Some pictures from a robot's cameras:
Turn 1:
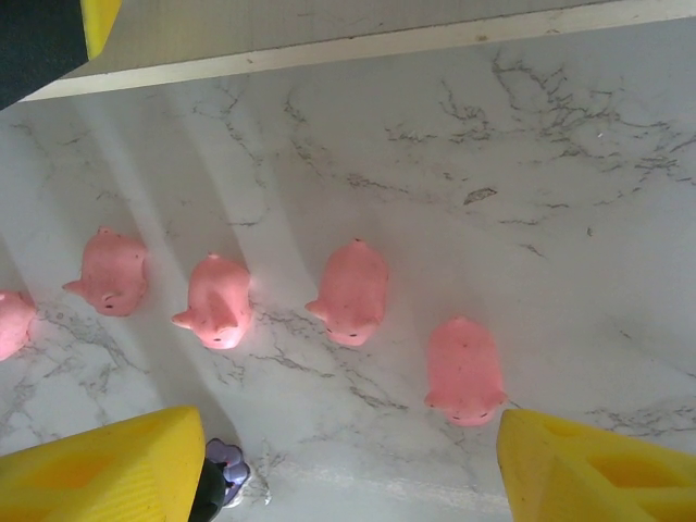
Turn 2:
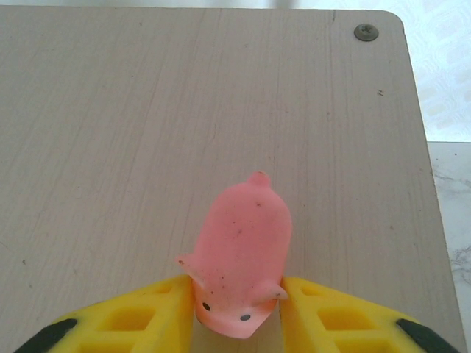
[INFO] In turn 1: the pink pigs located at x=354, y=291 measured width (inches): 1.2
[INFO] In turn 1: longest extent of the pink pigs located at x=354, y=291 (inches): 1.7
